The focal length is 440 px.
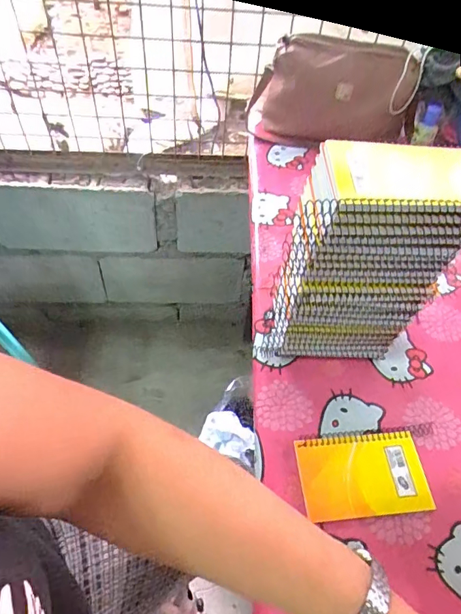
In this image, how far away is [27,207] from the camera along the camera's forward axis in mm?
1031

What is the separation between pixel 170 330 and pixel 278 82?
78.9cm

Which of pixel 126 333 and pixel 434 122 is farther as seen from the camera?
pixel 126 333

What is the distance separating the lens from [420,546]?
0.43 m

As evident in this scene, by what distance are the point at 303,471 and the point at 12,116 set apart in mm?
879

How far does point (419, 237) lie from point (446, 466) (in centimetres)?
26.4

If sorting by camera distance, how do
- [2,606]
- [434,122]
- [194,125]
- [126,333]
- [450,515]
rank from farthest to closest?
[126,333] → [194,125] → [434,122] → [450,515] → [2,606]

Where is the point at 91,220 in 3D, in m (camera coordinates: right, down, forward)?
(-0.337, -0.210, 1.076)

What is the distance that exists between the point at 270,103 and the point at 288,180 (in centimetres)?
16.7

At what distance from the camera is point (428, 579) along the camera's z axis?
16.44 inches

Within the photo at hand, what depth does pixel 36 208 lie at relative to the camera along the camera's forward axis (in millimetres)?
1033

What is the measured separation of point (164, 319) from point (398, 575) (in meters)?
1.03

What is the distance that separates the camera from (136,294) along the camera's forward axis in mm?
1309

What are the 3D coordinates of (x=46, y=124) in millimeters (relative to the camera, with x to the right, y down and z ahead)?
(-386, -382, 927)

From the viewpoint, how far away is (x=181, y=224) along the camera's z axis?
1.12 meters

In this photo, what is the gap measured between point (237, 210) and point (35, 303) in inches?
25.67

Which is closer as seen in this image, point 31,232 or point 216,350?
point 31,232

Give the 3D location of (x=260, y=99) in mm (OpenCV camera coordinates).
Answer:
(56, -386, 823)

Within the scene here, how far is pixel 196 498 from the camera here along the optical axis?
0.897 feet

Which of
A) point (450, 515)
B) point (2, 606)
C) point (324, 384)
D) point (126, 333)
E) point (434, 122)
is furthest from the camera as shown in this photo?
point (126, 333)

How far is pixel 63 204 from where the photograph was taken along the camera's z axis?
3.386ft

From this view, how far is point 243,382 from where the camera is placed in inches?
34.99

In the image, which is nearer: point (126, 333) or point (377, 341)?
point (377, 341)
